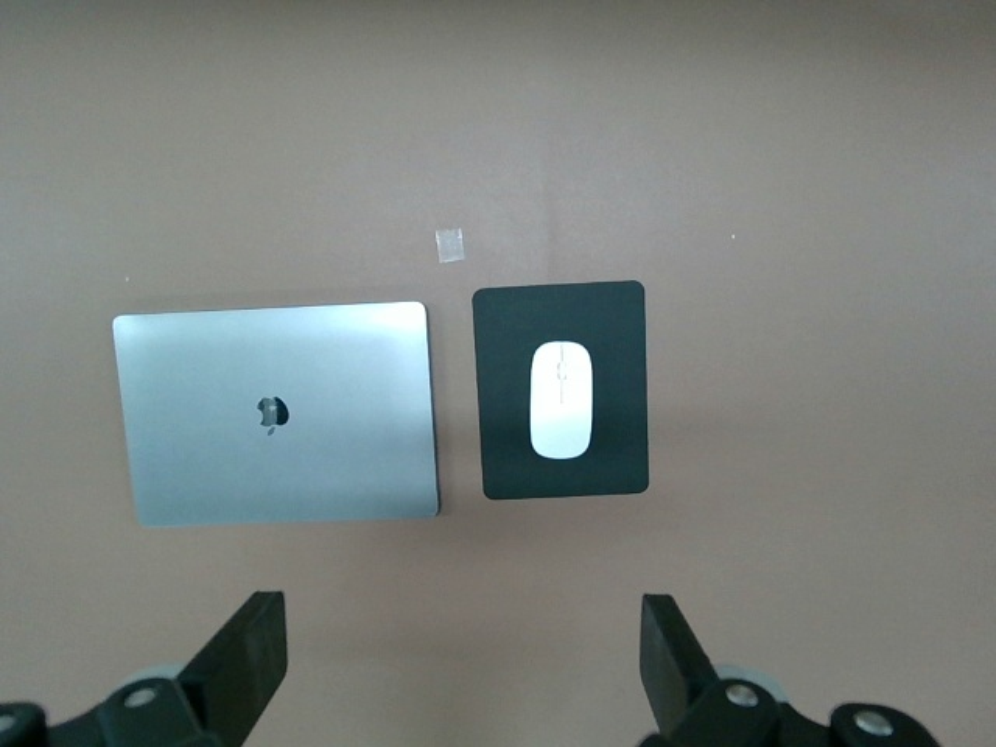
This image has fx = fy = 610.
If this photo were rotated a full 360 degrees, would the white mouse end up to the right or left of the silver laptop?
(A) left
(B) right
B

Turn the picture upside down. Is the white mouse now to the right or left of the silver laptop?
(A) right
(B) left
B

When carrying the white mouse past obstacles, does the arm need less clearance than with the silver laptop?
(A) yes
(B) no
A

